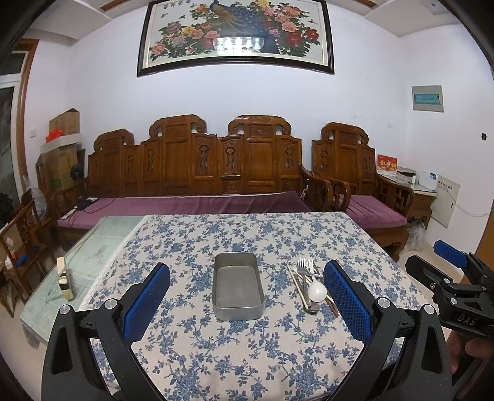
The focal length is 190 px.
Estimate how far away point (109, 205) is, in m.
1.307
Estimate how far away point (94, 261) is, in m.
0.537
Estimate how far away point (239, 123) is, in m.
1.446
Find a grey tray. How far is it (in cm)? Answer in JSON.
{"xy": [237, 288], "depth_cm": 49.5}
